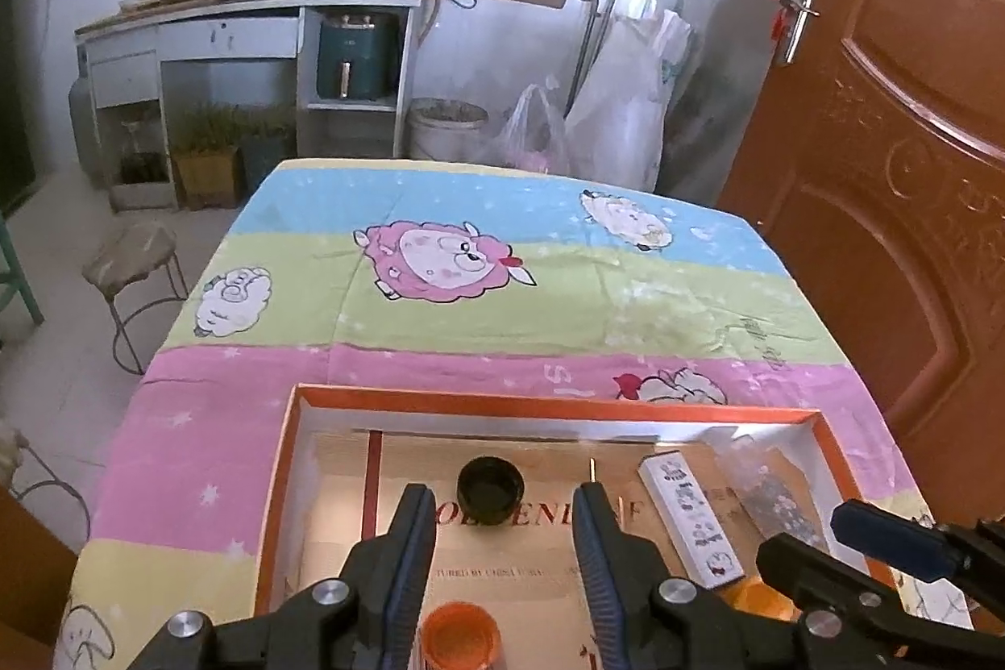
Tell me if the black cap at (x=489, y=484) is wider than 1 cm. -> Yep.
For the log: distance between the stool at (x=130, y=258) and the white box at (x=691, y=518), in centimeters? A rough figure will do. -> 116 cm.
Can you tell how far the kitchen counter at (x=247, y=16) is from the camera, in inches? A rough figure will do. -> 40 in.
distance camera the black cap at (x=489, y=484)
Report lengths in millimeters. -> 221 mm.
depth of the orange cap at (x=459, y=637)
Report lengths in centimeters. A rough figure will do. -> 17 cm.
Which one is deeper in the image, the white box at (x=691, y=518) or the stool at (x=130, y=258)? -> The stool.
